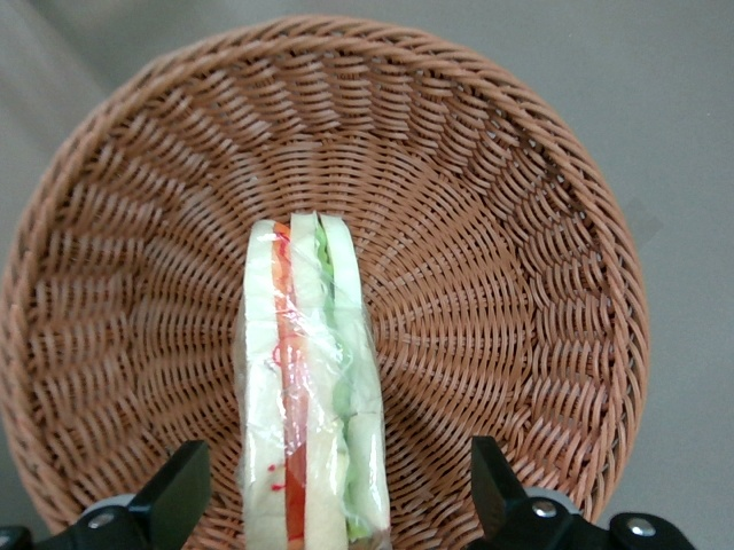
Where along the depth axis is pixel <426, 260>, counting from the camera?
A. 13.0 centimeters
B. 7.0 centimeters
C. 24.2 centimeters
C.
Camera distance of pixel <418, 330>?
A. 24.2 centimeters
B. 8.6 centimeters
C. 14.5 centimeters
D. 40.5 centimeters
A.
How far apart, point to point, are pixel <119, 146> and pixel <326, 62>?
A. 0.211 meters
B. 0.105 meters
B.
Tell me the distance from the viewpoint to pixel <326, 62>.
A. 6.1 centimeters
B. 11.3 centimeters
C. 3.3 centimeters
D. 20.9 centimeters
D.
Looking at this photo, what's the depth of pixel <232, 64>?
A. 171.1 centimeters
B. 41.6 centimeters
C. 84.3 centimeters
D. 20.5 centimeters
D.
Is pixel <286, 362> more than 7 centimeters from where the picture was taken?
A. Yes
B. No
A.
